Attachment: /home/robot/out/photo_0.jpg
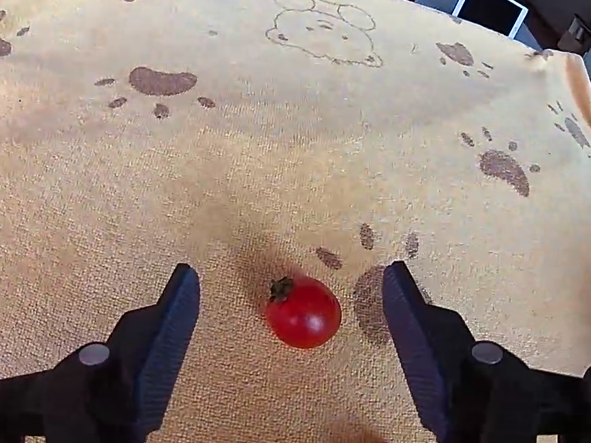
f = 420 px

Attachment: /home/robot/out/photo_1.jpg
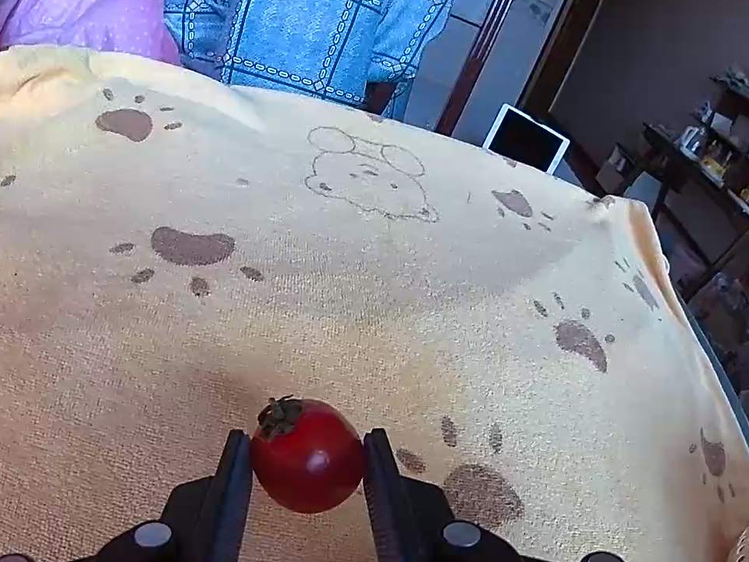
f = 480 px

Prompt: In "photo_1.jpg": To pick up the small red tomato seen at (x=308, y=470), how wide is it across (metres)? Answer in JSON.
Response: {"result_m": 0.03}

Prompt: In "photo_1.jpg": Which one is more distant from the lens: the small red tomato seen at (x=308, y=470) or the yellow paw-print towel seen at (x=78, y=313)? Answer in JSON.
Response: {"result": "yellow paw-print towel"}

